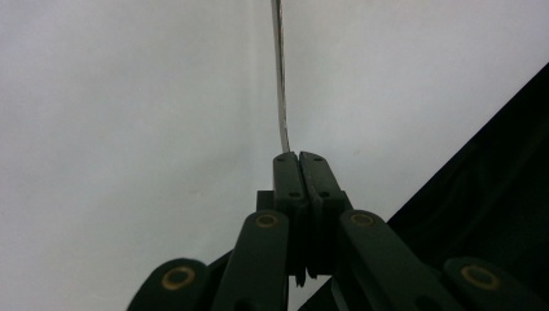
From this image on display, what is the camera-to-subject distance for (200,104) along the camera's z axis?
5.33 inches

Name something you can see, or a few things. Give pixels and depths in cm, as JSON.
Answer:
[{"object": "utensil", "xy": [281, 78], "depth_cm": 13.7}]

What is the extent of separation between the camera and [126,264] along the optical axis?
0.134m

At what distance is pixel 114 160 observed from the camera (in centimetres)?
13.4

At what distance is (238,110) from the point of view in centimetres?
13.6

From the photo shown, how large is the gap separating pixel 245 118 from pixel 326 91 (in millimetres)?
42

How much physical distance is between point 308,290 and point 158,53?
13.5 cm

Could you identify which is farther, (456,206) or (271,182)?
(456,206)

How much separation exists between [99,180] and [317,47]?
0.405ft

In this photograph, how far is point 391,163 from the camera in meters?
0.138

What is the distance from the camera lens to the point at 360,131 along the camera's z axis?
0.138 metres

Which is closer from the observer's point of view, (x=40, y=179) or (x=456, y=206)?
(x=40, y=179)

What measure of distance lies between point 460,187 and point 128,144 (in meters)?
0.202

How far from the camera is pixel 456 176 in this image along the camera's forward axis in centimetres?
18.5

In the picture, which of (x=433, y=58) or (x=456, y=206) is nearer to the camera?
(x=433, y=58)

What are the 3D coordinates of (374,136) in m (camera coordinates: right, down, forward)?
(0.049, -0.009, 0.138)

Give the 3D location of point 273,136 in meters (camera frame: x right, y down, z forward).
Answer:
(0.000, -0.009, 0.137)

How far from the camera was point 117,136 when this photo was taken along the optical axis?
0.134 metres
